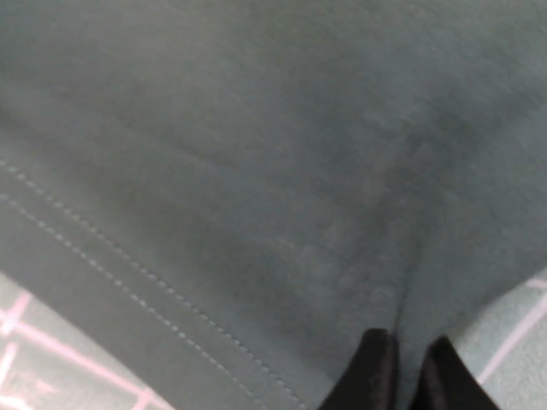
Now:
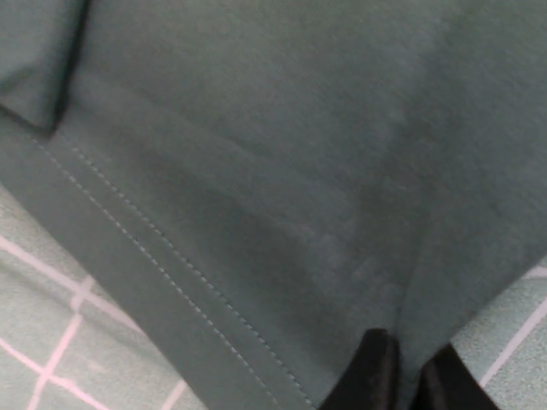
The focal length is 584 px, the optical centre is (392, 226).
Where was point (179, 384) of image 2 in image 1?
[139, 404]
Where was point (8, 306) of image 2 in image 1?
out of view
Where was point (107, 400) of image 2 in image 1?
out of view
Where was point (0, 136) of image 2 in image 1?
out of view
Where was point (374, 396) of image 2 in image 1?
on the gripper
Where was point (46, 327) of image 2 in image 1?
out of view
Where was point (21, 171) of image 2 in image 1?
out of view
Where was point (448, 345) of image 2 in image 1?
on the gripper
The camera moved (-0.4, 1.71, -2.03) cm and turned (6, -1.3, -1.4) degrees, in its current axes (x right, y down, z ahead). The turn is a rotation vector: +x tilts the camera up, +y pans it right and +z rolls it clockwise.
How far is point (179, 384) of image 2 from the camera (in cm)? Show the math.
Same point in image 1: (139, 404)
Lens distortion: small
Corrected for the turn = (139, 404) rotated by (-6, 1.3, 1.4) degrees = (140, 465)
Parallax in y = 465 - 384 = 81 px
Pixels from centre = 465 - 226 = 239 px
Depth = (focal length * move down - pixels from centre * move ahead) / parallax = (584 * 1.71 - 239 * (-2.03)) / 81 = (998.64 - (-485.17)) / 81 = 1483.81 / 81 = 18.3 cm
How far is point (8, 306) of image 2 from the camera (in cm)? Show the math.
Same point in image 1: out of view, so can't triangulate
Depth ~ 18.0 cm
